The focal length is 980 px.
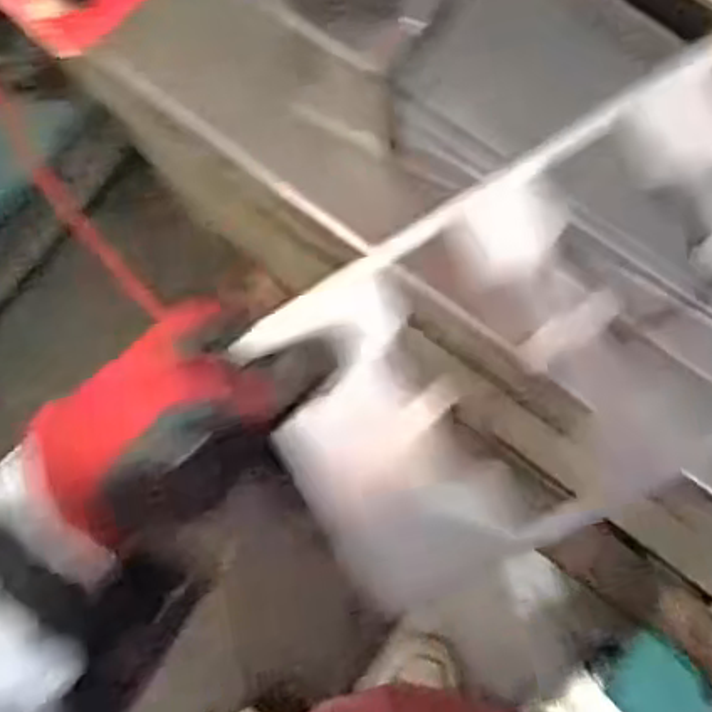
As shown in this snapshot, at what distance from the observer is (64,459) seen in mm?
372

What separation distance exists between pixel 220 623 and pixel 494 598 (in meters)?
0.37

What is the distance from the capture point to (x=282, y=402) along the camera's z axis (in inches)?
14.41

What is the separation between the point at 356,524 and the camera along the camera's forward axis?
37.5 centimetres

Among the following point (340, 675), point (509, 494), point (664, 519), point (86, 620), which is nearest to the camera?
point (509, 494)

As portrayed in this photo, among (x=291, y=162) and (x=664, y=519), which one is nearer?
(x=664, y=519)

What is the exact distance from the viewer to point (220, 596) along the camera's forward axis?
4.578 feet

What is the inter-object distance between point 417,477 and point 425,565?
0.03 m

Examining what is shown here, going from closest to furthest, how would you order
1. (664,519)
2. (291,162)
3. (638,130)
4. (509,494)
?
(638,130) < (509,494) < (664,519) < (291,162)

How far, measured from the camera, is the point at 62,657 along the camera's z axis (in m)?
0.39

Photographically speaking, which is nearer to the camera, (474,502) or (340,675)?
(474,502)

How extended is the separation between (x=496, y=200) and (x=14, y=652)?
23.2 cm

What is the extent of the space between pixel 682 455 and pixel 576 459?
0.04m

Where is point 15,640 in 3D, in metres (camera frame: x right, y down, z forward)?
(-0.119, 0.098, 0.372)

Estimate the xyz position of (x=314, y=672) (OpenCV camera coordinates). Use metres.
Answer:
(-0.049, 0.401, 1.338)

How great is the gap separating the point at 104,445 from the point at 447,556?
131mm

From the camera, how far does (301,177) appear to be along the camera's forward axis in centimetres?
67.2

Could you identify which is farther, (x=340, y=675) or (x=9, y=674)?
(x=340, y=675)

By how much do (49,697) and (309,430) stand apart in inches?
5.24

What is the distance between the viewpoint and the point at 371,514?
37.4 centimetres

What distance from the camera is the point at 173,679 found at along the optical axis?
1399 millimetres

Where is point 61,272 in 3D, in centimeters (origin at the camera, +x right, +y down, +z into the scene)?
(-50.5, -14.8, 171.9)

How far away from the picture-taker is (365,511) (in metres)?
0.37
